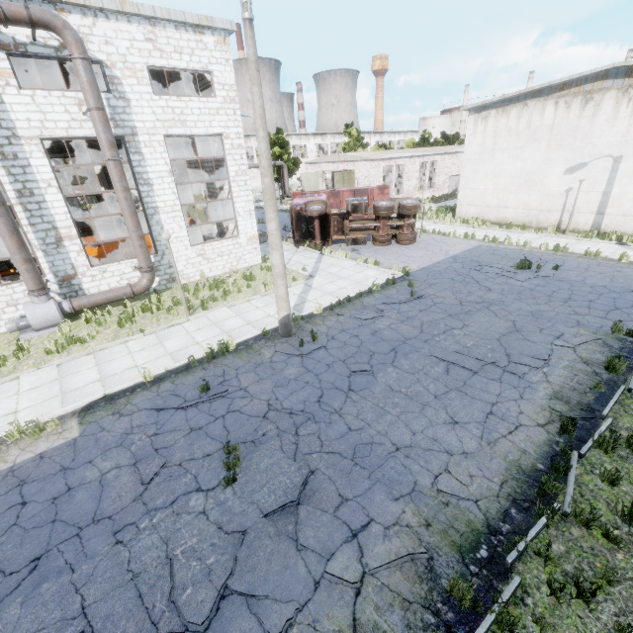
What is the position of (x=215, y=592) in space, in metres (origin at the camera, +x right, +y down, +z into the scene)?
(-1.46, 3.99, 4.57)

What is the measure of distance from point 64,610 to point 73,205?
241 ft

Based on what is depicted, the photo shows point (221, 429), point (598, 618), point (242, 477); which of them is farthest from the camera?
point (221, 429)

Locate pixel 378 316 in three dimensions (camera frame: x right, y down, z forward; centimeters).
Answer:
(233, -2, 1193)

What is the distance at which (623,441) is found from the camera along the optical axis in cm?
647

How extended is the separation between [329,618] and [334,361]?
19.7 ft

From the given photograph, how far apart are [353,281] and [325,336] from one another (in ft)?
18.0

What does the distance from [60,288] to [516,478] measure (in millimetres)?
17312

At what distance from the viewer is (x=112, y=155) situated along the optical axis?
40.8ft

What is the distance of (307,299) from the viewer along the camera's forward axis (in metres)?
13.9

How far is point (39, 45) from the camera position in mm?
11195

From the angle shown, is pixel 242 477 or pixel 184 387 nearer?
pixel 242 477

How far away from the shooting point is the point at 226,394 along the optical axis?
8617mm

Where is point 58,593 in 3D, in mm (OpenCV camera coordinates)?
(-3870, 4167, 4754)

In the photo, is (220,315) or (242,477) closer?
(242,477)

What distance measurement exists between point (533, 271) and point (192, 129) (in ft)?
57.8

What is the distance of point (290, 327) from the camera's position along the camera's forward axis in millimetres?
10992

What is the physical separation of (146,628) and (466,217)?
29.0 metres

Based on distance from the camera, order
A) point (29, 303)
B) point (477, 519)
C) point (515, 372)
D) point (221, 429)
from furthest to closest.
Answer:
1. point (29, 303)
2. point (515, 372)
3. point (221, 429)
4. point (477, 519)

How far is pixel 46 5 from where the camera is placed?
11023 millimetres

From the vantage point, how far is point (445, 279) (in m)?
15.1

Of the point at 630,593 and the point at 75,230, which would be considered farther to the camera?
the point at 75,230

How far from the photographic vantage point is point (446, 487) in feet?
19.1
